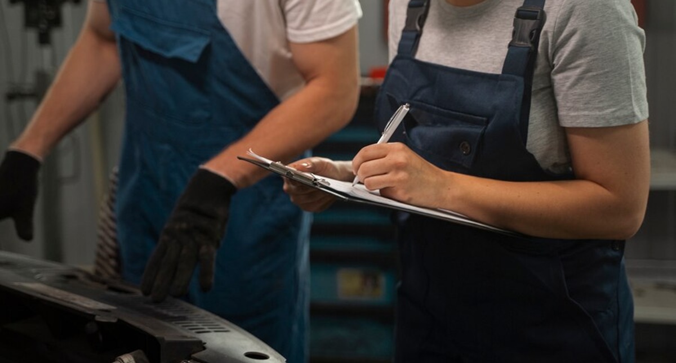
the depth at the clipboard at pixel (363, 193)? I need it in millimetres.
1402 millimetres
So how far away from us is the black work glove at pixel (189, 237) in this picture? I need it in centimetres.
159.8 centimetres
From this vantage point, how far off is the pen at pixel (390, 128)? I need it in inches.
58.6 inches
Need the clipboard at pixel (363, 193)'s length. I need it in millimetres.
331 millimetres
